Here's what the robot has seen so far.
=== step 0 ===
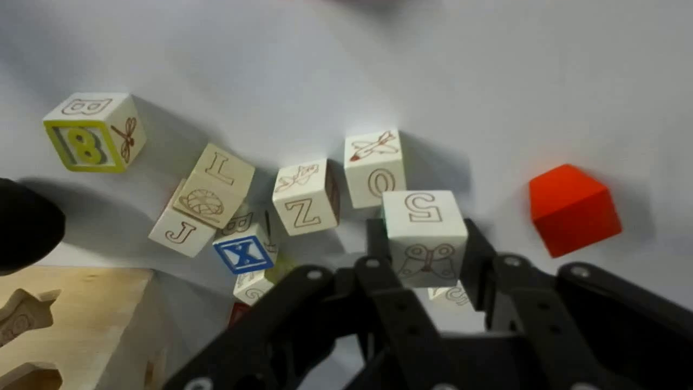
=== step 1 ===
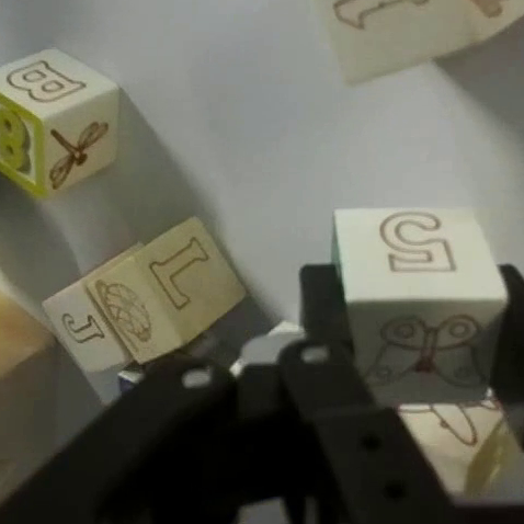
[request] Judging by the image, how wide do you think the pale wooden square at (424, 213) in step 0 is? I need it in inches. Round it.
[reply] roughly 1 in
